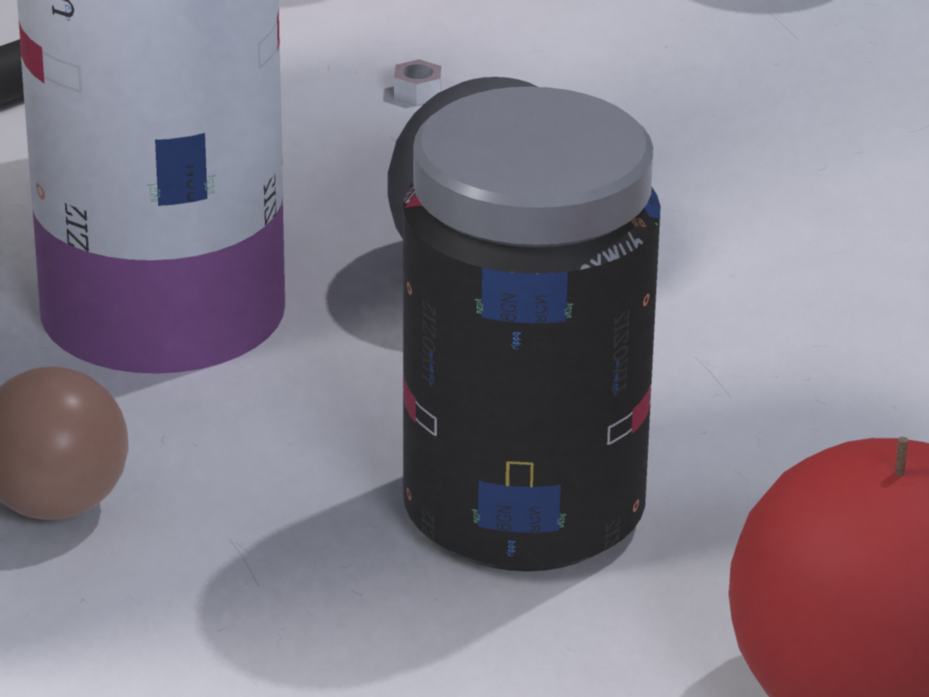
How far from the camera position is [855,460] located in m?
0.81

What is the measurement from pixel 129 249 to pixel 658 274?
17.6cm

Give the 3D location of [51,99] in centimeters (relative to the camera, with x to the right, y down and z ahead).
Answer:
(-11.9, -7.2, 92.8)

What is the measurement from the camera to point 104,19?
0.90 metres

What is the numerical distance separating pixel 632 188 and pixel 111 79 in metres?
0.17

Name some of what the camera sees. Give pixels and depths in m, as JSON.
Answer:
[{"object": "ball", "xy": [59, 443], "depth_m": 0.877}]

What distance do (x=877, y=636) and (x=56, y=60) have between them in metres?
0.30

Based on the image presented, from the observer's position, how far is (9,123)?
1.09m

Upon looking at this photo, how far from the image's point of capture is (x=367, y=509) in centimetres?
91.0

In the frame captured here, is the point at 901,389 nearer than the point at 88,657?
No

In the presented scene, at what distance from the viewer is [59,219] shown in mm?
950

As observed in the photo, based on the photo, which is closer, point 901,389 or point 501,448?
point 501,448

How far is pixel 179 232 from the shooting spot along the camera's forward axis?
941 mm

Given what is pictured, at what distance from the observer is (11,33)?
1.15 m

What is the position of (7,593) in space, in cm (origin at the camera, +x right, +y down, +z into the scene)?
(-12.4, 6.7, 87.5)

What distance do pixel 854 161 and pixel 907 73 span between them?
68 mm

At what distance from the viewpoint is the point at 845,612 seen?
0.78 m

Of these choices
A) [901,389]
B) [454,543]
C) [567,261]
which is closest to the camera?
[567,261]
